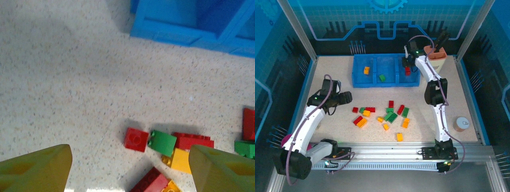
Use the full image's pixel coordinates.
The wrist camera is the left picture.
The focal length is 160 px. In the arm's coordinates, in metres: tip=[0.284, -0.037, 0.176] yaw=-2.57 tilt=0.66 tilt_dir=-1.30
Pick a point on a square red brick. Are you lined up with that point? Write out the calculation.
Square red brick: at (136, 140)
Where the gripper would land if lowered straight down: (107, 131)
Error right in the picture ≈ 0.043 m
Error up in the picture ≈ -0.012 m
Picture right, in the arm's axes = (cos(yaw), sin(yaw)) = (cos(-2.57), sin(-2.57)) = (-0.841, -0.541)
Picture up, in the arm's axes = (-sin(yaw), cos(yaw)) = (0.541, -0.841)
Move = error right × picture right + error up × picture up = 0.043 × (-0.841, -0.541) + (-0.012) × (0.541, -0.841) = (-0.043, -0.013) m
Goal = tip + move = (0.284, -0.037) + (-0.043, -0.013) = (0.241, -0.050) m
Distance to move = √((-0.043)² + (-0.013)²) = 0.045 m
Lined up (within 0.02 m)? 0.045 ≥ 0.02, so no
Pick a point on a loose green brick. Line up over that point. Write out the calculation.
Loose green brick: at (162, 142)
Where the gripper would land if lowered straight down: (107, 131)
Error right in the picture ≈ 0.085 m
Error up in the picture ≈ -0.016 m
Picture right, in the arm's axes = (cos(yaw), sin(yaw)) = (cos(-2.57), sin(-2.57)) = (-0.841, -0.541)
Picture up, in the arm's axes = (-sin(yaw), cos(yaw)) = (0.541, -0.841)
Move = error right × picture right + error up × picture up = 0.085 × (-0.841, -0.541) + (-0.016) × (0.541, -0.841) = (-0.080, -0.033) m
Goal = tip + move = (0.284, -0.037) + (-0.080, -0.033) = (0.204, -0.070) m
Distance to move = √((-0.080)² + (-0.033)²) = 0.087 m
Lined up before moving (within 0.02 m)? 0.087 ≥ 0.02, so no
